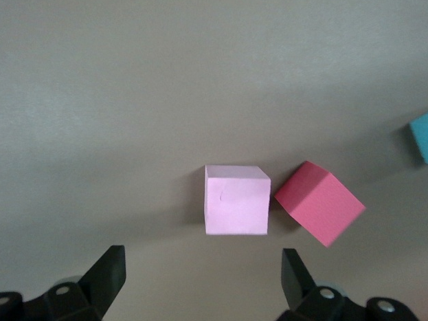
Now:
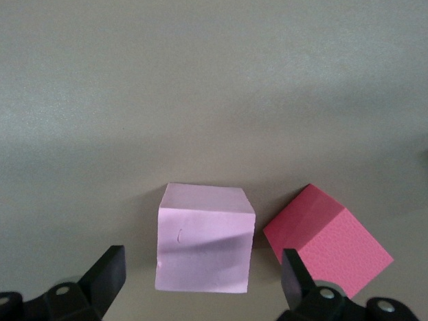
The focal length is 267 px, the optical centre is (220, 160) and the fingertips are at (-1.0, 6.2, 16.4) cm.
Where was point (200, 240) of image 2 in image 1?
[235, 198]
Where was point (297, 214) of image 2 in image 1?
[298, 182]
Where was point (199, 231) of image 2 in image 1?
[234, 192]
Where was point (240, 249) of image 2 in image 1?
[261, 203]
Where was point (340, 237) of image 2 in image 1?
[327, 192]
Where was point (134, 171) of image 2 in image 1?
[181, 157]
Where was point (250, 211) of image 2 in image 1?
[266, 178]
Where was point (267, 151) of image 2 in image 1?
[275, 138]
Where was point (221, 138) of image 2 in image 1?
[241, 131]
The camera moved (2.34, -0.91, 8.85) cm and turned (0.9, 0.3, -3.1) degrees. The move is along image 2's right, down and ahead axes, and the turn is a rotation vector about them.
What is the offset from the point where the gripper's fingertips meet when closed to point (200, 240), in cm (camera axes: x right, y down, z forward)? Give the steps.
In image 1: (235, 198)
Lens distortion: small
Corrected for the turn = (235, 198) rotated by (-0.9, -0.3, 3.1) degrees = (231, 203)
Shift in y = 203 - 240 = -37 px
Pixels from centre = 203 - 160 = 43 px
Depth = (focal length · move down - pixels from centre · move ahead) / shift = (267 · (-0.91) - 43 · 8.85) / (-37) = (-242.97 - 380.55) / (-37) = -623.52 / (-37) = 16.9 cm
Right of the camera = (x - centre x) · depth / focal length = (200 - 220) · 16.9 / 267 = -1.3 cm
Down from the camera = (y - centre y) · depth / focal length = (240 - 160) · 16.9 / 267 = 5.1 cm
Offset = (right, down, depth) - fingertips = (-1.3, 5.1, 16.9) - (-1.0, 6.2, 16.4) = (-0.3, -1.1, 0.5) cm
Between the fingers? maybe
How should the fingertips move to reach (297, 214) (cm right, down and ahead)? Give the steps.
In image 1: (298, 182)
Lens distortion: small
Corrected for the turn = (298, 182) rotated by (-0.9, -0.3, 3.1) degrees = (295, 190)
Shift in y = 190 - 214 = -24 px
Pixels from centre = 190 - 160 = 30 px
Depth = (focal length · move down - pixels from centre · move ahead) / shift = (267 · (-0.91) - 30 · 8.85) / (-24) = (-242.97 - 265.5) / (-24) = -508.47 / (-24) = 21.2 cm
Right of the camera = (x - centre x) · depth / focal length = (297 - 220) · 21.2 / 267 = 6.1 cm
Down from the camera = (y - centre y) · depth / focal length = (214 - 160) · 21.2 / 267 = 4.3 cm
Offset = (right, down, depth) - fingertips = (6.1, 4.3, 21.2) - (-1.0, 6.2, 16.4) = (7.1, -1.9, 4.8) cm
Between the fingers? no
